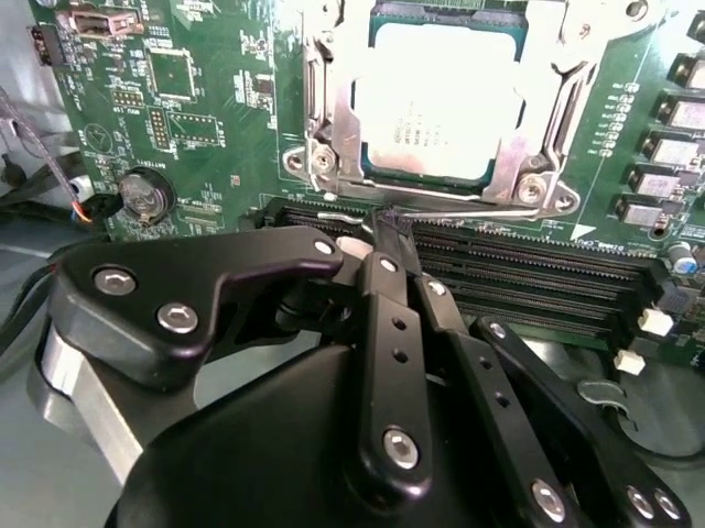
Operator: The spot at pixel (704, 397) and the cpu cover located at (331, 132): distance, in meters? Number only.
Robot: 0.169
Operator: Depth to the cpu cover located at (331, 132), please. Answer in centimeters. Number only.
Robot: 14.4
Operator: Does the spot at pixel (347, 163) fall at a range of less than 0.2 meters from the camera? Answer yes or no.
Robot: Yes.
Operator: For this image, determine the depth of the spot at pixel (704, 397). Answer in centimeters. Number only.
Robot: 16.2
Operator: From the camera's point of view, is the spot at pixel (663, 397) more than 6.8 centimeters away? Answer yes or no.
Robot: Yes.
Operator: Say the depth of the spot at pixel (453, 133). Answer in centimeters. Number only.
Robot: 13.2
